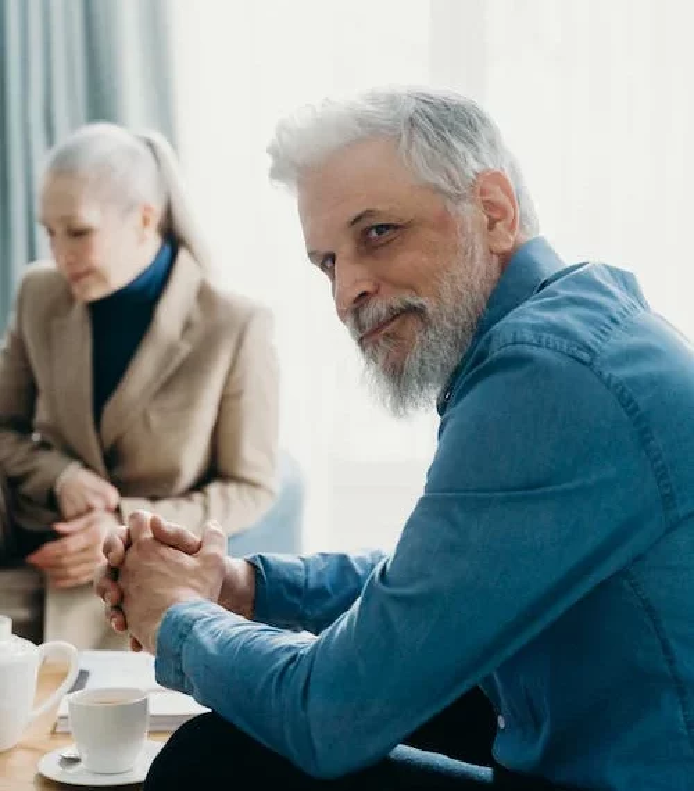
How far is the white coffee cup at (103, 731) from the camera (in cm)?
155.1
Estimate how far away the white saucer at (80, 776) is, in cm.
155.9
